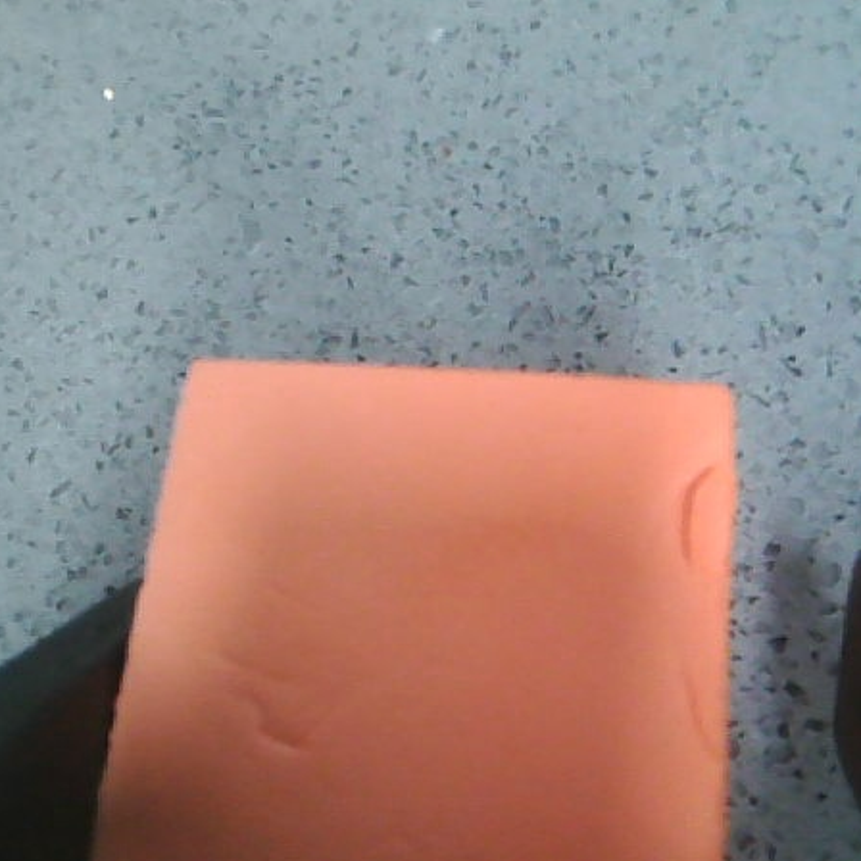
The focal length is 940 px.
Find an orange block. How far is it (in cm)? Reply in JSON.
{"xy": [427, 681], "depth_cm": 9.2}
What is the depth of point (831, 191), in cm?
16.5
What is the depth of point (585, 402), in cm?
9.9
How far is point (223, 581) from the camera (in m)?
0.098
